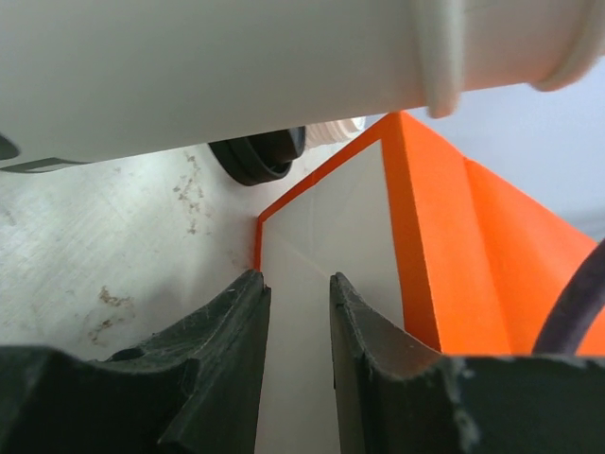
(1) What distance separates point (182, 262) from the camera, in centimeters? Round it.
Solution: The depth is 17cm.
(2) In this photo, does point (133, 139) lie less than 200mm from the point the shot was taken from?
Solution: yes
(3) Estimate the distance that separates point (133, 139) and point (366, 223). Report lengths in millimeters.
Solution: That's roughly 105mm.
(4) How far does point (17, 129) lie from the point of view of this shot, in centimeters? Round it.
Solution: 7cm, roughly.
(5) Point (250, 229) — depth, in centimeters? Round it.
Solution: Approximately 23cm.
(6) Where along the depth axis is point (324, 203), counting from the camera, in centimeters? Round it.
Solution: Around 19cm.
